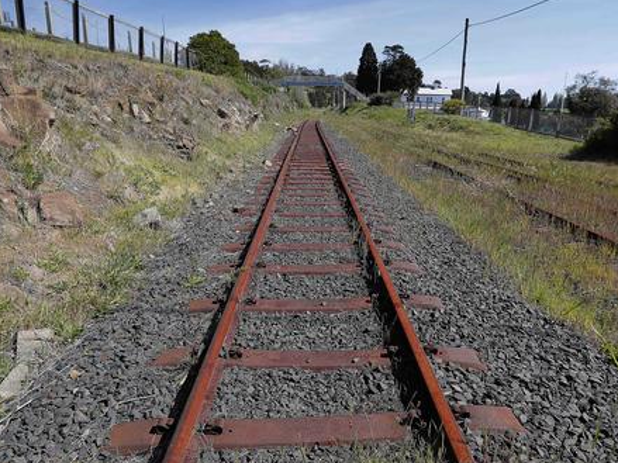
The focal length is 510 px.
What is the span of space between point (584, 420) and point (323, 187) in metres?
7.78

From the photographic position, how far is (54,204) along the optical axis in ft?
20.6

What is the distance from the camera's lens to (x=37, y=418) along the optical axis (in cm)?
296

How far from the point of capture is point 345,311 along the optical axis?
4.26 metres

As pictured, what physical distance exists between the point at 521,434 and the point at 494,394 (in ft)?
1.25

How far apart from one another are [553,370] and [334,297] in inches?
74.3

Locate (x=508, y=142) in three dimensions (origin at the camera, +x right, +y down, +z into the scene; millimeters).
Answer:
(10877, -4820, 27045)

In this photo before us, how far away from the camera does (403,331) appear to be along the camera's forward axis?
3.68 m

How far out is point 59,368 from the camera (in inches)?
140

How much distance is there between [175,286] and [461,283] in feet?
9.40

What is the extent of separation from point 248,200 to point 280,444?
681 cm

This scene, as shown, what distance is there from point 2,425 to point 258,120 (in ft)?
86.9

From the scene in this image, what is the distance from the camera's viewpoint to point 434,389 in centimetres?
289

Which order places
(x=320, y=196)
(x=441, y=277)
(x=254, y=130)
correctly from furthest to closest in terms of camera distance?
(x=254, y=130) > (x=320, y=196) > (x=441, y=277)

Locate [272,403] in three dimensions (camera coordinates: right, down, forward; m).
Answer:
(-0.21, 1.02, 3.03)

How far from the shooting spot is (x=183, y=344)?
3808 millimetres

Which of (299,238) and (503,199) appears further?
(503,199)

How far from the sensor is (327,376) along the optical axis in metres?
3.32

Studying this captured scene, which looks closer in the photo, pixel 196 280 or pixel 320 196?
pixel 196 280

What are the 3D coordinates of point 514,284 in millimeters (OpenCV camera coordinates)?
(2169, 563, 5245)

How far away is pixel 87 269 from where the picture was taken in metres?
5.34

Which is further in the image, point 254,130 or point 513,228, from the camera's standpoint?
point 254,130

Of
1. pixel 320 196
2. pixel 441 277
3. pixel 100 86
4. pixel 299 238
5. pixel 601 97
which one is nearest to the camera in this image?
pixel 441 277
